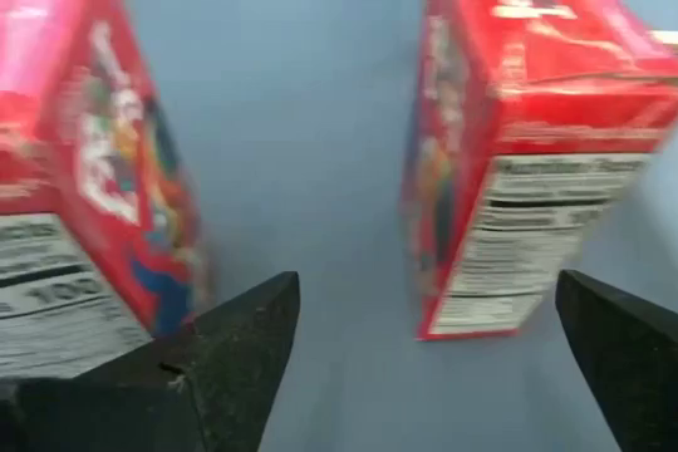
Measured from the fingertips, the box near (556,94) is 0.058 m away.
